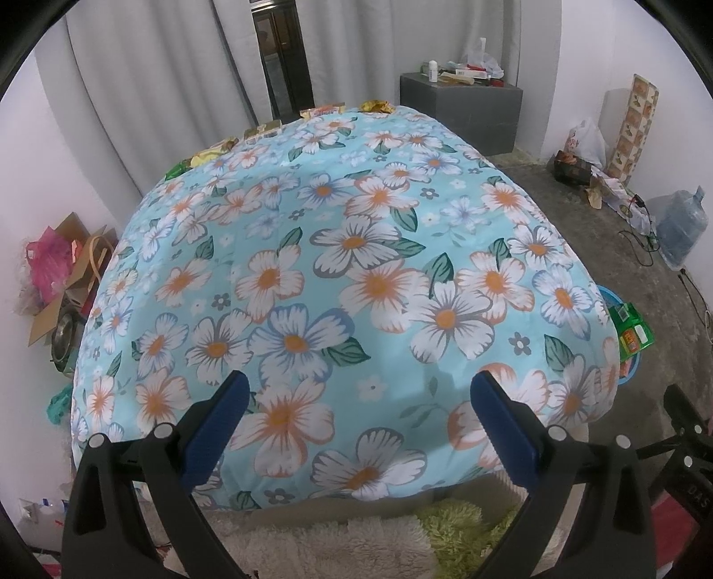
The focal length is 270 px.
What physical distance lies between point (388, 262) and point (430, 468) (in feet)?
0.494

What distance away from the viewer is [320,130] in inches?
14.79

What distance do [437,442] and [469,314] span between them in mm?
88

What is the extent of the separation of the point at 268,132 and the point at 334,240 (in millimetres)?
341

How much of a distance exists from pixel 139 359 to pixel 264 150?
13.60 inches

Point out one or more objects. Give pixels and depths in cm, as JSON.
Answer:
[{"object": "floral-cloth table", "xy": [357, 250], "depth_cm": 22.3}]

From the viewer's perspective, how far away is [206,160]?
1.313 feet

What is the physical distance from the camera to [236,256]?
241 millimetres

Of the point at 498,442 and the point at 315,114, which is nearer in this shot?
the point at 498,442

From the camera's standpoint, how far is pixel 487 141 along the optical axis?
1073 millimetres

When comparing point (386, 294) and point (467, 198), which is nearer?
point (386, 294)

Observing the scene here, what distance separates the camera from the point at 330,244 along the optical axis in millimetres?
230

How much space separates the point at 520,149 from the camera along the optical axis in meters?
1.195

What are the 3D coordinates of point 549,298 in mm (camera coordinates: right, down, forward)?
(152, -1, 178)

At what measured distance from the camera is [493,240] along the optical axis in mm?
218

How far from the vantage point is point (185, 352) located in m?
0.191

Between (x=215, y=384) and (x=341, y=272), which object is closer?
(x=215, y=384)

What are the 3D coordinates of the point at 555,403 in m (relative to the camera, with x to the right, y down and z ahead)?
(0.128, 0.067, 0.133)
